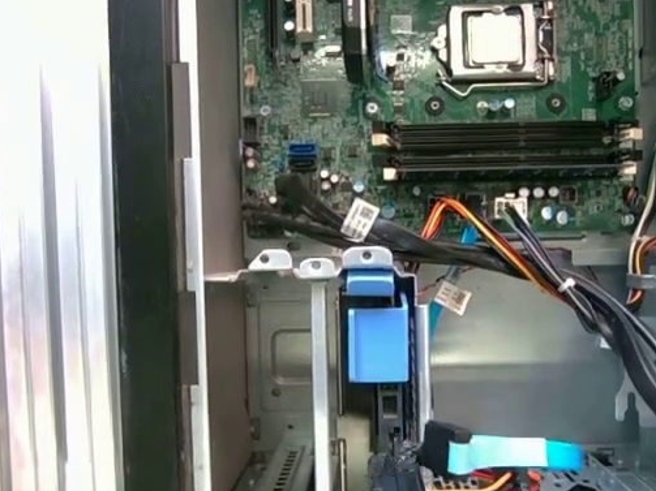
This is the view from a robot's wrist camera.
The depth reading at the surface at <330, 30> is 326 mm.
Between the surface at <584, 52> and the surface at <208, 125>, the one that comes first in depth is the surface at <208, 125>.
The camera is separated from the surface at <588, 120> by 305 mm.
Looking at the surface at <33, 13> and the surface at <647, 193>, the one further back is the surface at <33, 13>.
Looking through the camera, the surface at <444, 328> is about 331 mm away.
